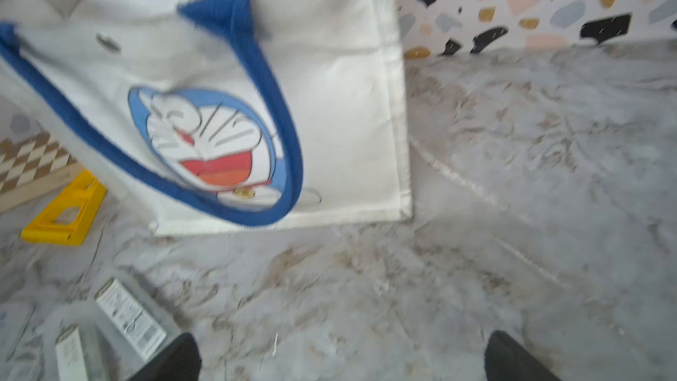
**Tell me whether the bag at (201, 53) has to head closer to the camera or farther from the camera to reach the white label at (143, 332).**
farther

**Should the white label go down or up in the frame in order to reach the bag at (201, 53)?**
up

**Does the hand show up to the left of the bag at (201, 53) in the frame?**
no

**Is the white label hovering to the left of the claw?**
yes

